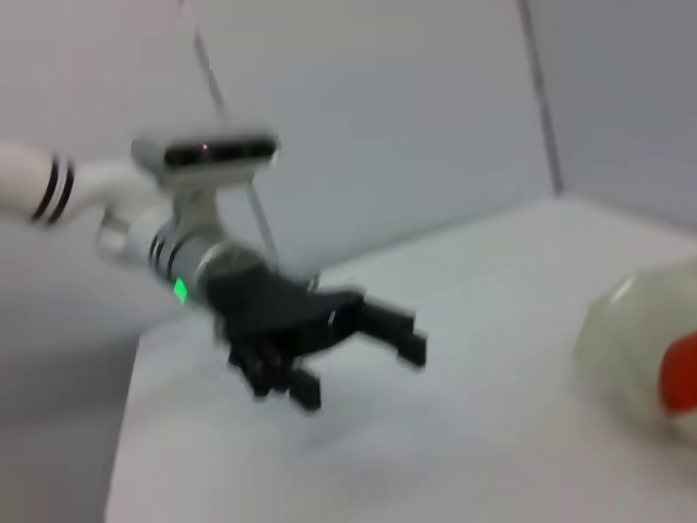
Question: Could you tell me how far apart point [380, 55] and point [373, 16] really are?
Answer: ~4.4cm

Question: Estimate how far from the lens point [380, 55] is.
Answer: ~81.3cm

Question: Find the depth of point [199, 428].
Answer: ~55.9cm

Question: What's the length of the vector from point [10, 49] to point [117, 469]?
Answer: ~48.8cm

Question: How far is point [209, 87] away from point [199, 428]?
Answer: ~41.8cm

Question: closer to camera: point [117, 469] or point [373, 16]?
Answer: point [117, 469]

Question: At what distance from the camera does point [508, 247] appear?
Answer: ~77.6cm

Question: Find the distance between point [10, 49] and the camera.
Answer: ~73.4cm

